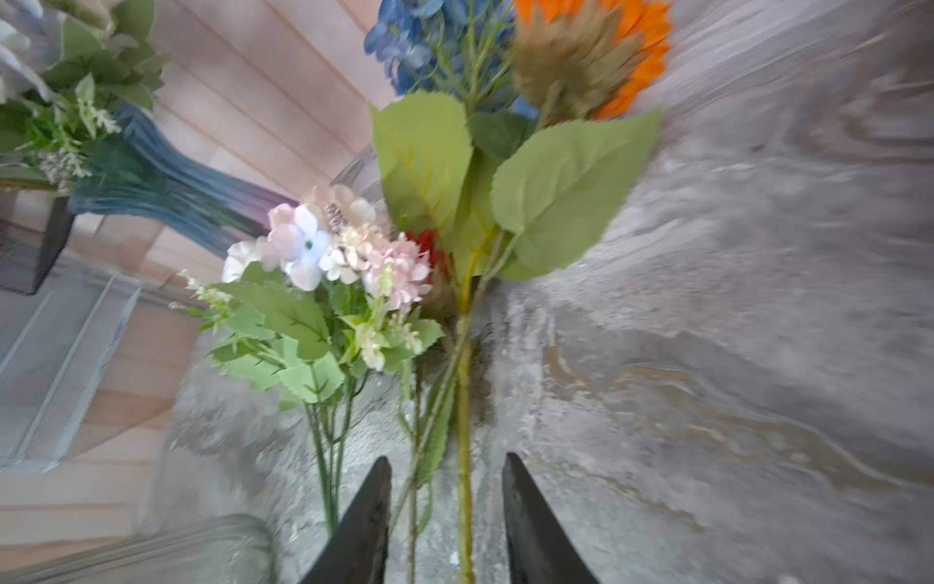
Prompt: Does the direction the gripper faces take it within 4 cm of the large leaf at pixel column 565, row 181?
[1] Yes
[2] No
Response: 2

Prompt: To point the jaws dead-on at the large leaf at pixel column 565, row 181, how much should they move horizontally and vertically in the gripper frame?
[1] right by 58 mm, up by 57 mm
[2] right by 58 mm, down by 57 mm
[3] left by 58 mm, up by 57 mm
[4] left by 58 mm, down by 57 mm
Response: 1

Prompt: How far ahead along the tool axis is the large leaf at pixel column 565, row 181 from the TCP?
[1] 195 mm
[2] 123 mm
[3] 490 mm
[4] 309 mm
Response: 2

